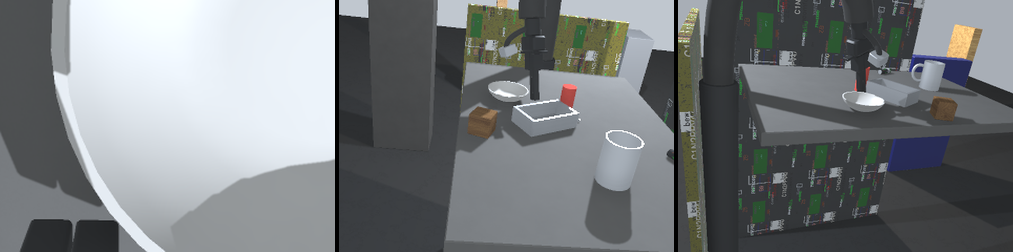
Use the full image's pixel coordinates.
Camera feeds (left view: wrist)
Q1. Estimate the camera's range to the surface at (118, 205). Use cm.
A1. 10.6 centimeters

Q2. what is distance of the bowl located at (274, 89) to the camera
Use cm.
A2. 11.6 centimeters

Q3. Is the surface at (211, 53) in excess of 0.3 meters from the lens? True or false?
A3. false

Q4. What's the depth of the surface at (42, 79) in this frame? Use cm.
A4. 13.2 centimeters

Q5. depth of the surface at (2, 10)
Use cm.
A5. 12.9 centimeters

